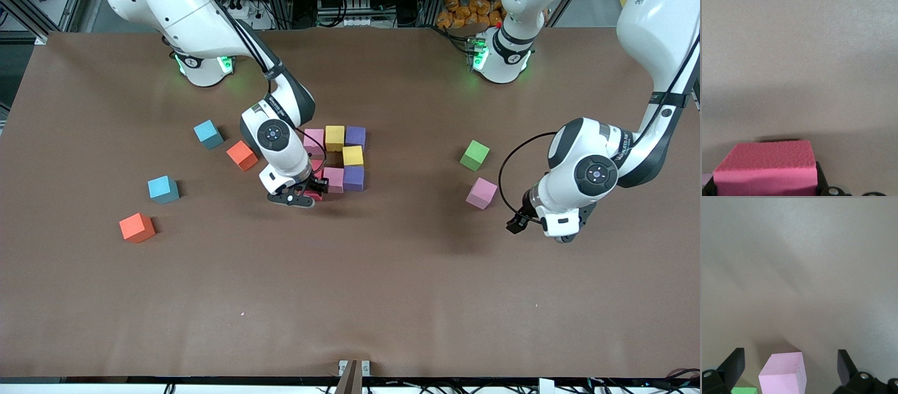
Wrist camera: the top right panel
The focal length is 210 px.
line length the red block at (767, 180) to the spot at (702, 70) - 117 millimetres
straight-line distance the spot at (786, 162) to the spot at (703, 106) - 104 millimetres
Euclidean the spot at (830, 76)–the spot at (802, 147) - 65 millimetres
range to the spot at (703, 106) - 189 millimetres
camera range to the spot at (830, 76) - 183 millimetres
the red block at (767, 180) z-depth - 121 millimetres
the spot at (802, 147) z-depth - 156 millimetres
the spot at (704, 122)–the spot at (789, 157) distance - 99 millimetres
